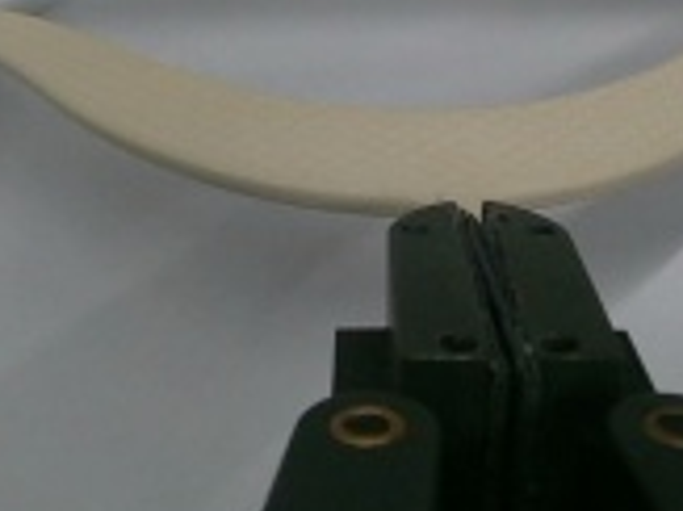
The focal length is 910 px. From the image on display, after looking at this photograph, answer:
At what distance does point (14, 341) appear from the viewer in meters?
0.143

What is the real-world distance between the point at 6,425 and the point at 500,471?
8.7 cm

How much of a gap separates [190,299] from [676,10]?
0.360 feet

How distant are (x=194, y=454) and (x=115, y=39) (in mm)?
78

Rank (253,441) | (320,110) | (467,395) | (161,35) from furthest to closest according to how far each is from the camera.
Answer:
(161,35)
(253,441)
(320,110)
(467,395)

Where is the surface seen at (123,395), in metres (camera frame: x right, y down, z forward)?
(-0.033, 0.021, 0.141)

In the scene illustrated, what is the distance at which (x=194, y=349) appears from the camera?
0.144m

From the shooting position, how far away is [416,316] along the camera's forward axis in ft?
0.275

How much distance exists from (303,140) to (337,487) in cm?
5.4

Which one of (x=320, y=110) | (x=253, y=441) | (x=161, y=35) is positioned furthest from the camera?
(x=161, y=35)

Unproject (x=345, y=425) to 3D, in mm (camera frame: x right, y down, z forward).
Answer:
(0, 14, 75)

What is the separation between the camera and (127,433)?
0.138 m

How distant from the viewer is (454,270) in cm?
9.0

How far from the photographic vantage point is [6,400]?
0.458 feet

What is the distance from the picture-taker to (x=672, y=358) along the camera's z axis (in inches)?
5.76

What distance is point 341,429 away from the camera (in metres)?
0.073

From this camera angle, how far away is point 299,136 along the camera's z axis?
0.362 ft

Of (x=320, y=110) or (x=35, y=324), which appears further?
(x=35, y=324)

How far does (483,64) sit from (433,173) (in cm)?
6.7

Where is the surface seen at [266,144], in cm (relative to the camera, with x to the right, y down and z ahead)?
(-0.9, -1.3, 10.9)

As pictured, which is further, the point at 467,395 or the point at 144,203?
the point at 144,203

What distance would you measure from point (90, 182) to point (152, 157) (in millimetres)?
50

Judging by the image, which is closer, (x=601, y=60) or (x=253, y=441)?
(x=253, y=441)
